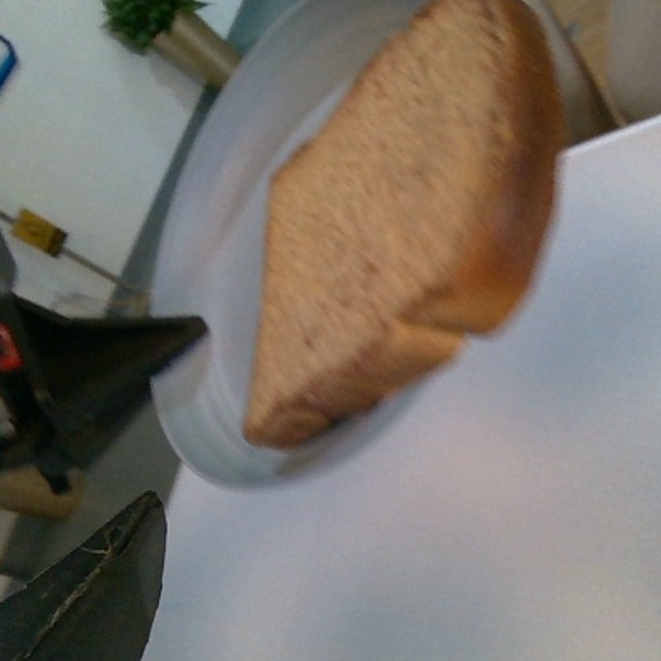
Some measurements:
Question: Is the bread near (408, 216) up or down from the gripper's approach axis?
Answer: up

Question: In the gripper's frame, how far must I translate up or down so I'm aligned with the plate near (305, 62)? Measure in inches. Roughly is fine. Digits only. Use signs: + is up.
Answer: 2

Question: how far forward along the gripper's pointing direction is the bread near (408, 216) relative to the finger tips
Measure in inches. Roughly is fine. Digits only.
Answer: 3

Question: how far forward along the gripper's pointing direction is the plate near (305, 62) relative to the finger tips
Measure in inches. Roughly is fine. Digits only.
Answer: 9

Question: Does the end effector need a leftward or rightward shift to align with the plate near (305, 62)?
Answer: left

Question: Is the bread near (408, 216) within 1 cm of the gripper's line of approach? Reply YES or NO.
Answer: NO

